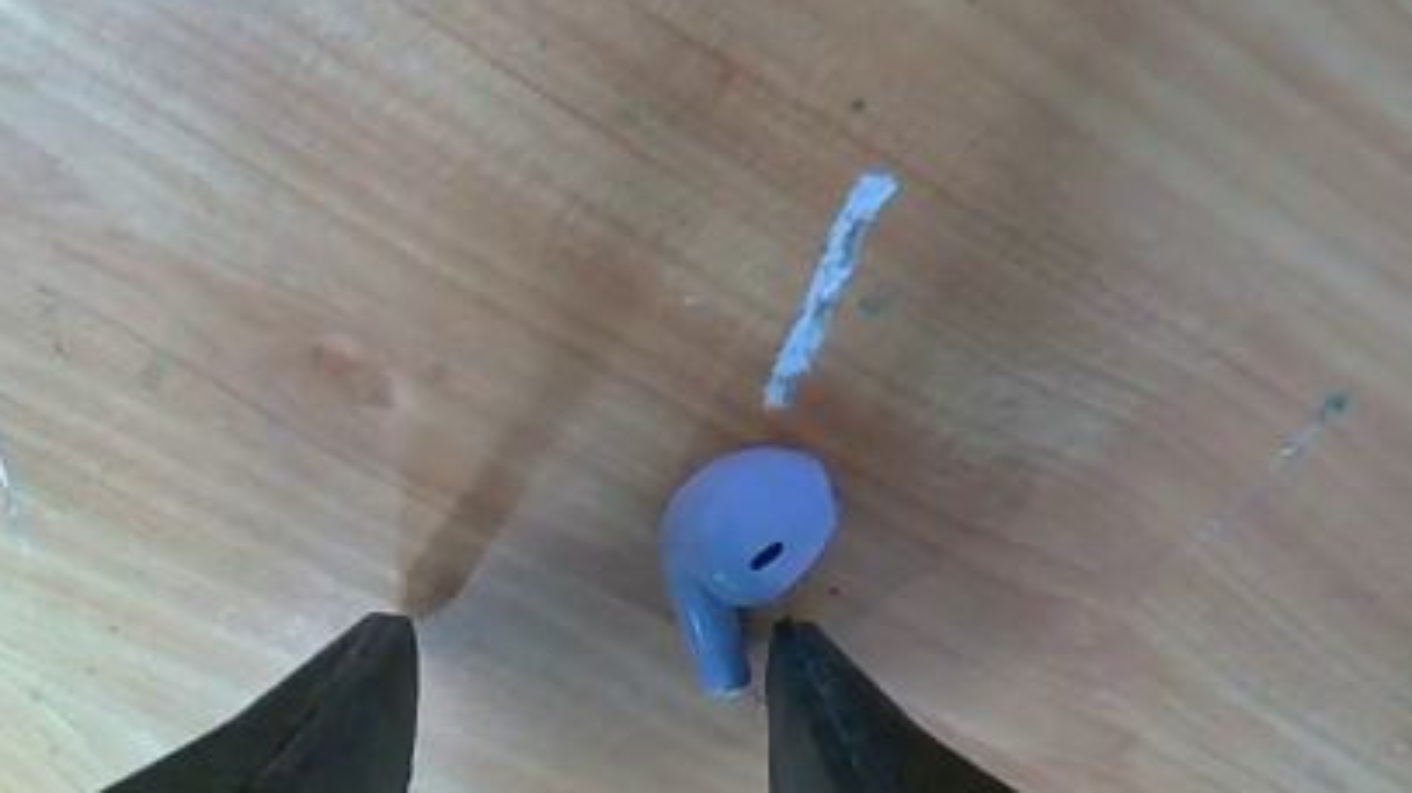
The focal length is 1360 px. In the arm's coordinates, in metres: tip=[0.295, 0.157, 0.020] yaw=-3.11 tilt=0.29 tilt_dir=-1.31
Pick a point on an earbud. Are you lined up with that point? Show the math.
Earbud: at (745, 530)
Going straight down, the gripper lands at: (593, 625)
Error right in the picture ≈ 0.017 m
Error up in the picture ≈ 0.016 m
Picture right, in the arm's axes = (cos(yaw), sin(yaw)) = (cos(-3.11), sin(-3.11)) = (-1.000, -0.032)
Picture up, in the arm's axes = (-sin(yaw), cos(yaw)) = (0.032, -1.000)
Move = error right · picture right + error up · picture up = 0.017 · (-1.000, -0.032) + 0.016 · (0.032, -1.000) = (-0.016, -0.017) m
New position = tip + move = (0.295, 0.157) + (-0.016, -0.017) = (0.279, 0.140) m
Length of the move = √((-0.016)² + (-0.017)²) = 0.023 m
Lined up (within 0.02 m)? 0.023 ≥ 0.02, so no
